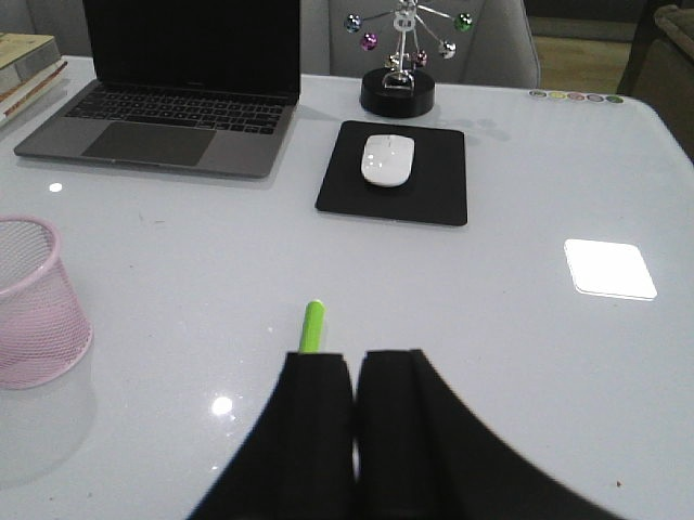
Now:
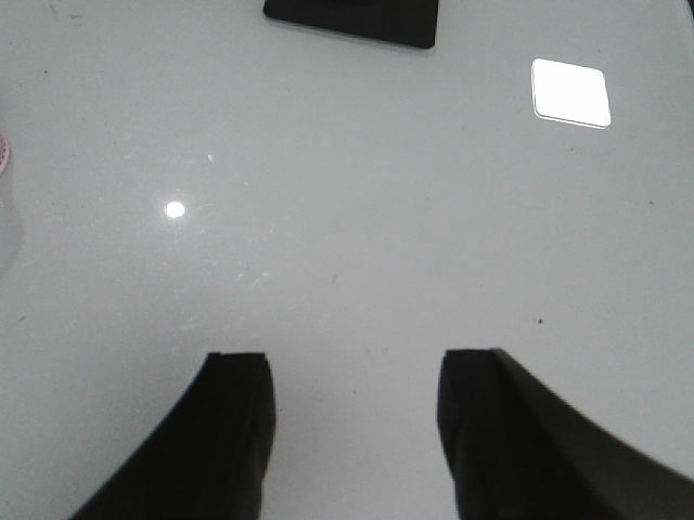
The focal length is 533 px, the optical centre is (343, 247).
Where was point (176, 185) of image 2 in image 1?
[237, 358]
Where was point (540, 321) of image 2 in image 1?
[618, 484]
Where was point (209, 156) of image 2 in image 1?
[269, 329]
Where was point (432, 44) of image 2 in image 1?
[465, 222]
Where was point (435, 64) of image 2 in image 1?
[470, 240]
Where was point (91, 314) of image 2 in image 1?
[154, 488]
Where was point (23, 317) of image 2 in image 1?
[90, 493]
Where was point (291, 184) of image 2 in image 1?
[345, 351]
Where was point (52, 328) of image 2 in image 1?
[117, 504]
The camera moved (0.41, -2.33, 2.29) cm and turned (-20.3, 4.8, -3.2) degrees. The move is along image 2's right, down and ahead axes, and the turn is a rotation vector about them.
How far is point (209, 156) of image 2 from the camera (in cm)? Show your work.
Match in image 1: (269, 329)
Lens distortion: small
With the camera's turn undone = (269, 329) rotated by (20.3, -4.8, 3.2) degrees = (222, 132)
Disparity in y = 132 − 156 = -24 px
Pixels from centre = 132 − 247 = -115 px
Depth = (focal length × move down − pixels from centre × move ahead) / disparity = (533 × (-2.33) − (-115) × 2.29) / (-24) = (-1241.89 − (-263.35)) / (-24) = -978.54 / (-24) = 40.8 cm
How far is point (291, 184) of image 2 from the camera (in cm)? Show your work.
Match in image 1: (345, 351)
Lens distortion: small
With the camera's turn undone = (345, 351) rotated by (20.3, -4.8, 3.2) degrees = (299, 159)
Disparity in y = 159 − 184 = -25 px
Pixels from centre = 159 − 247 = -88 px
Depth = (focal length × move down − pixels from centre × move ahead) / disparity = (533 × (-2.33) − (-88) × 2.29) / (-25) = (-1241.89 − (-201.52)) / (-25) = -1040.37 / (-25) = 41.6 cm
